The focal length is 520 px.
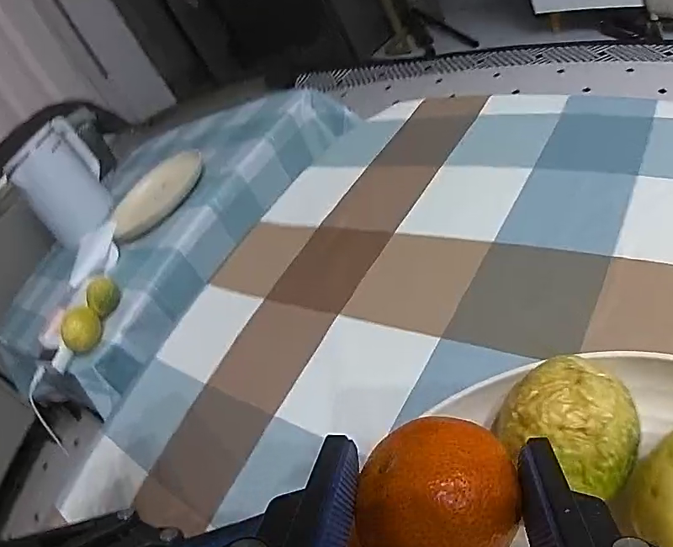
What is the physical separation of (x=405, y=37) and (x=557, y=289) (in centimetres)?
231.5

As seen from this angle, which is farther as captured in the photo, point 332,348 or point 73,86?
point 73,86

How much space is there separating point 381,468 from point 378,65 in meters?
2.247

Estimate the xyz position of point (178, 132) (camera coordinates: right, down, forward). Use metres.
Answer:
(-0.385, -0.337, 1.168)

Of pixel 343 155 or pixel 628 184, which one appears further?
pixel 343 155

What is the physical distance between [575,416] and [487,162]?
9.02 inches

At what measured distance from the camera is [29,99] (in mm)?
2975

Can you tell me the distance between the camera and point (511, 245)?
10.56 inches

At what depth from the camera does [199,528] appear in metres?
0.239

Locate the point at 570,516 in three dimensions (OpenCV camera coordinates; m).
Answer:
(0.043, 0.045, 0.082)

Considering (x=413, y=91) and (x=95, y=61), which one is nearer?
(x=413, y=91)

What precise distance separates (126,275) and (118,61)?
3.010m

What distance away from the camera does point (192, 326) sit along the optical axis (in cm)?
36.4

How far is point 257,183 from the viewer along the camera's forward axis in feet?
2.717

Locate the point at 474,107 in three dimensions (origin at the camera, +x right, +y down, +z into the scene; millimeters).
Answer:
(107, -136, 392)

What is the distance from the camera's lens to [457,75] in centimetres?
172.6

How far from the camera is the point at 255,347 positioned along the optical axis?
313mm

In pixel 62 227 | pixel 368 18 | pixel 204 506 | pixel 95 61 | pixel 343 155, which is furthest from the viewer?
pixel 95 61

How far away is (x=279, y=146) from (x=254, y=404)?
65.2 cm

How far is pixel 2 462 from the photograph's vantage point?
1095 millimetres

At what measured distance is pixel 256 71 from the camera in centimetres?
267.0

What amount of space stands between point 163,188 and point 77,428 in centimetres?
87.9

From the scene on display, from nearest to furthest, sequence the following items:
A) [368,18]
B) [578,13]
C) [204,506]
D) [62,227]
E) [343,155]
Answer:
[204,506], [343,155], [62,227], [578,13], [368,18]
